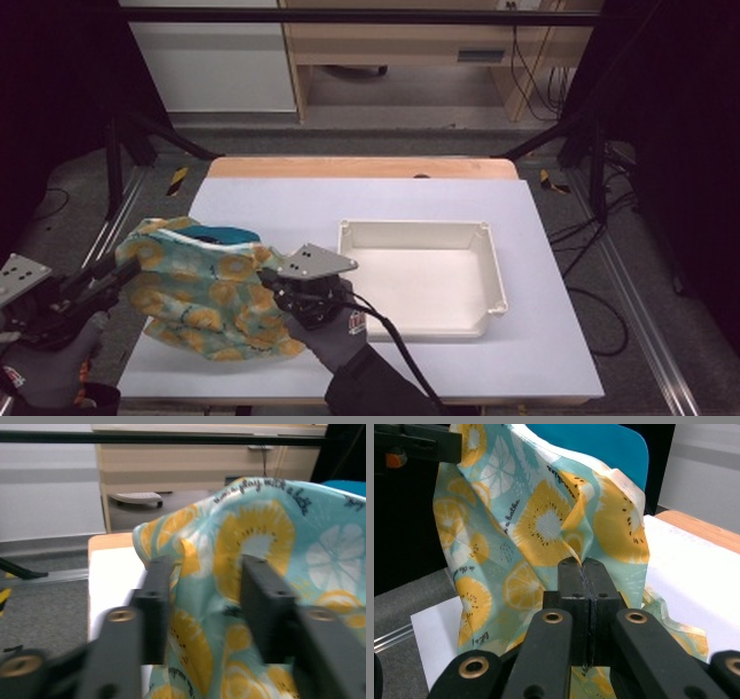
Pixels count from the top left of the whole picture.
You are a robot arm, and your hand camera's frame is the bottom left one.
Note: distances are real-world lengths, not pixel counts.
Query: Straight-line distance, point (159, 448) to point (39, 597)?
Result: 1.03 m.
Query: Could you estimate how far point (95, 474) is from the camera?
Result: 1.37 m.
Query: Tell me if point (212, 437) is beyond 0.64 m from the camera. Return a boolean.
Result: True
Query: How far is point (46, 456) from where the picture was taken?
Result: 1.24 m.
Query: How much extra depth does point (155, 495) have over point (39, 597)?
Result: 0.87 m.
